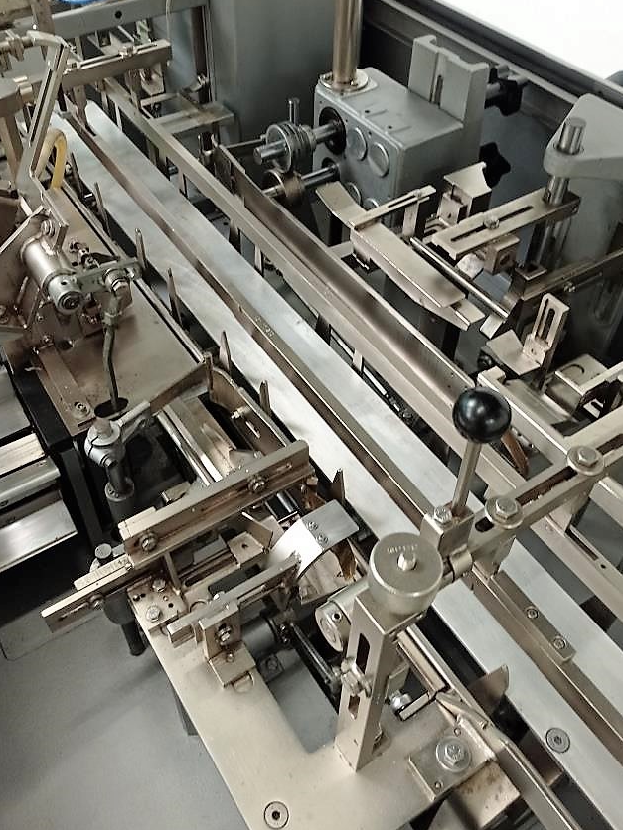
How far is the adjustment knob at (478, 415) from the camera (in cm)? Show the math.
Endpoints: (452, 416), (512, 416)
True span ≈ 3.4 cm
Span in the image = 512 − 452 = 60 px
Focal length ≈ 820 px
Distance = focal length × true span ÷ span in the image = 820 × 3.4 ÷ 60 = 46.5 cm
